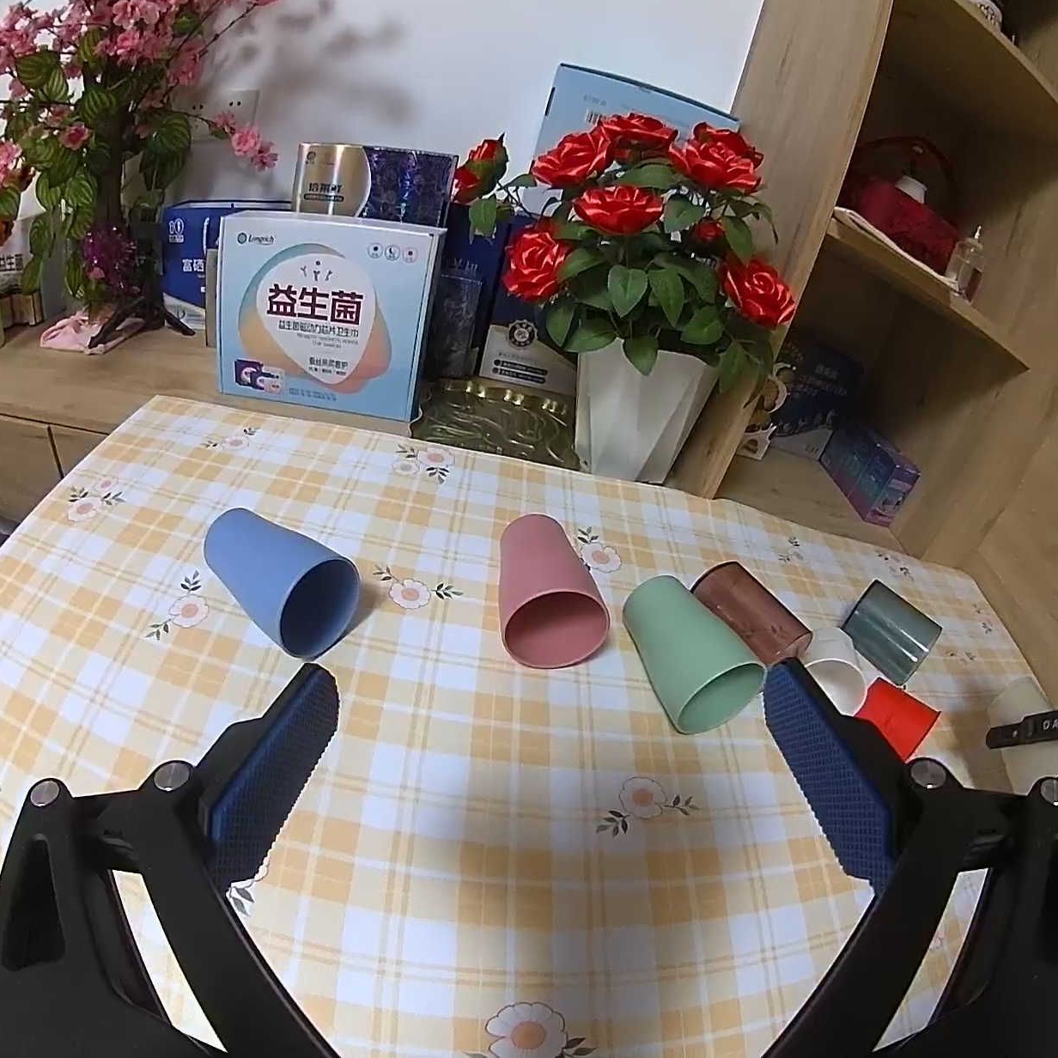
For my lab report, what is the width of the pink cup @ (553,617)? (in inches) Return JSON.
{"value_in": 2.5}

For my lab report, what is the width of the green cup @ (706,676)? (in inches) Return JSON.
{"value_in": 2.5}

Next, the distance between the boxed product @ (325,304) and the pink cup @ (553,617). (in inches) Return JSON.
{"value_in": 17.2}

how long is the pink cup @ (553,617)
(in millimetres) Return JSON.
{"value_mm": 114}

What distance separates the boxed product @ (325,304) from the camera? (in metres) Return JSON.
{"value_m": 0.537}

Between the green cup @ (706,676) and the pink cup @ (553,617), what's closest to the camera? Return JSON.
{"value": "green cup"}

